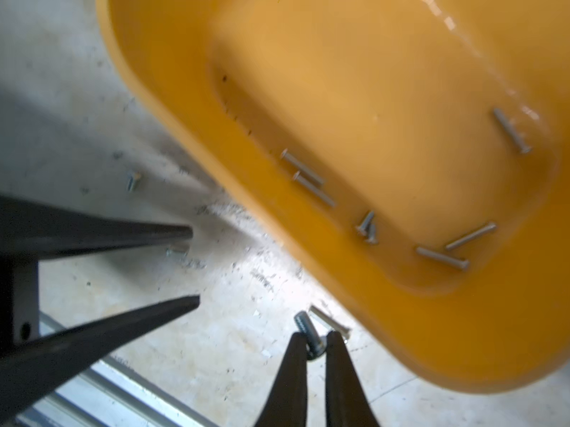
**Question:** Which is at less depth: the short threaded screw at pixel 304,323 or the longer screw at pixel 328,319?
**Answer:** the short threaded screw

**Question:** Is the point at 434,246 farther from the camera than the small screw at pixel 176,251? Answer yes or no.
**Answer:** no

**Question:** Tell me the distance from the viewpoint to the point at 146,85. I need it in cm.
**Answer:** 9.8cm

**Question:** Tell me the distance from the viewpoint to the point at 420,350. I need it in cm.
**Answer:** 10.6cm

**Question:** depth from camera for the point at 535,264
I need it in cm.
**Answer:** 12.2cm

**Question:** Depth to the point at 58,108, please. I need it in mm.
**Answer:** 178mm

